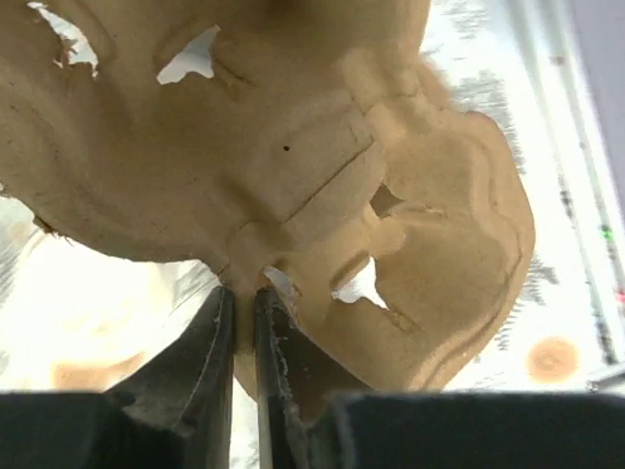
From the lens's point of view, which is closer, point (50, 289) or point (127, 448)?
point (127, 448)

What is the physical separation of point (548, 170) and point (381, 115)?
30.9 centimetres

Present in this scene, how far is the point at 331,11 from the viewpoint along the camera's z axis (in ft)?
0.428

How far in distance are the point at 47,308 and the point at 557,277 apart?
38.3cm

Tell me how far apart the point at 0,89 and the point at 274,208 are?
0.207ft

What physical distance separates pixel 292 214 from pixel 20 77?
6.6cm

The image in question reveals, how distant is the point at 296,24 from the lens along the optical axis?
0.133 metres

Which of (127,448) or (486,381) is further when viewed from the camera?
(486,381)

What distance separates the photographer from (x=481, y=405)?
0.035 m

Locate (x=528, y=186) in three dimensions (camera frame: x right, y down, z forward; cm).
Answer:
(15.3, -3.5, 41.1)

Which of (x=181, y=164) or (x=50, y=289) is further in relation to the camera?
(x=50, y=289)

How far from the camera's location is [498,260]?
18.3 centimetres

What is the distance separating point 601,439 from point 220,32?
0.126 metres

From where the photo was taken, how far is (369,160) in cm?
13.8

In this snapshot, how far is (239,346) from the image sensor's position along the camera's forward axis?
0.402ft

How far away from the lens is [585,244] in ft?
1.428

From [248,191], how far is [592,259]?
0.387 meters

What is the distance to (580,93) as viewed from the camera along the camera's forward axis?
0.414 m

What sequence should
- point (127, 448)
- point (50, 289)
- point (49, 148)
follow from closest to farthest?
1. point (127, 448)
2. point (49, 148)
3. point (50, 289)

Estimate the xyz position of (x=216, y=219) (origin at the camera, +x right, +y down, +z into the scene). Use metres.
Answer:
(-0.023, -0.004, 0.129)

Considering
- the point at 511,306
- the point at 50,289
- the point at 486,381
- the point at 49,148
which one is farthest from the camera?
the point at 486,381

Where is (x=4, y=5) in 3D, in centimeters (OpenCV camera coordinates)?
(-6.0, -4.5, 9.9)

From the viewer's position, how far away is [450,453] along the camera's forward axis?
0.033 metres
